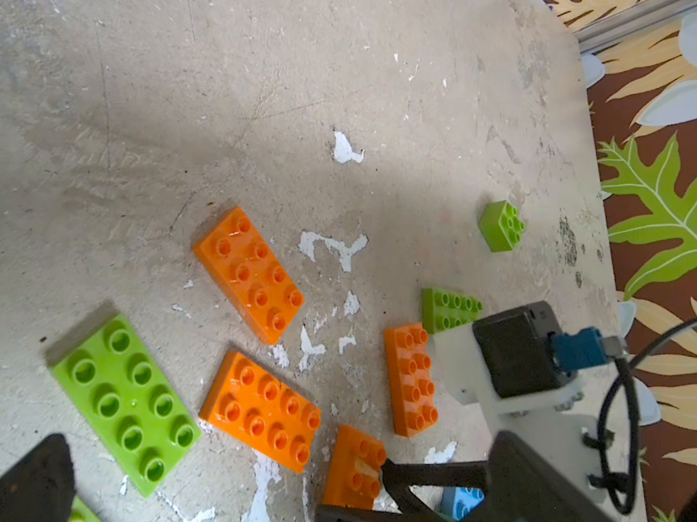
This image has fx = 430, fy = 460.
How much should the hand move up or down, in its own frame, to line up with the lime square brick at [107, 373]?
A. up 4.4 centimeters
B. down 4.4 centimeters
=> B.
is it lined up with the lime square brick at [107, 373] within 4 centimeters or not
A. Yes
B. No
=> B.
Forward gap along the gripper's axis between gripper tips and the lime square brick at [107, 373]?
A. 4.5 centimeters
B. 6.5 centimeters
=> B.
